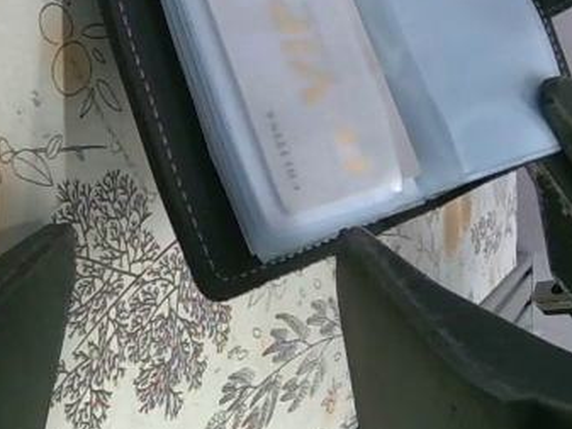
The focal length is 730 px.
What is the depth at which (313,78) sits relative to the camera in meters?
0.17

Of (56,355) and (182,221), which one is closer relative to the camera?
(56,355)

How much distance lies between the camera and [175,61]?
0.16 m

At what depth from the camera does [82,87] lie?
15.3cm

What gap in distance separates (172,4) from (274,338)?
0.12 m

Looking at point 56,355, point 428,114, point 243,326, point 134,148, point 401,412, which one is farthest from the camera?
point 243,326

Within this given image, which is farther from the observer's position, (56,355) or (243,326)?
(243,326)

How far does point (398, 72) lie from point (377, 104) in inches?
0.55

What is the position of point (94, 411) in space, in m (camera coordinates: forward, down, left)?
(0.163, 0.044, 0.043)

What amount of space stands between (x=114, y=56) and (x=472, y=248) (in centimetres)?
39.4

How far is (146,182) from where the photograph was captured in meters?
0.18

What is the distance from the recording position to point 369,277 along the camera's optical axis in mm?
119

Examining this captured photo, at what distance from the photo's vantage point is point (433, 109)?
19.5cm

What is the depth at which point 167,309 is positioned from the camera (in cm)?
18.7

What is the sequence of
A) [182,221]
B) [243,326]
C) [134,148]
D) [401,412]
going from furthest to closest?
[243,326] → [134,148] → [182,221] → [401,412]

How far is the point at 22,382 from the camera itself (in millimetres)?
109

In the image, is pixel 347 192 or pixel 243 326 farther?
pixel 243 326

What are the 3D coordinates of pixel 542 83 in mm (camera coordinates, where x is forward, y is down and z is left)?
(215, -38, -73)

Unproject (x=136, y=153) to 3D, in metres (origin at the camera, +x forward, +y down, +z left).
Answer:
(0.172, -0.015, 0.036)

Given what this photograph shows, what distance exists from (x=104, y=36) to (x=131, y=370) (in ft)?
0.26

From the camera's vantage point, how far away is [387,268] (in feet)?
0.39
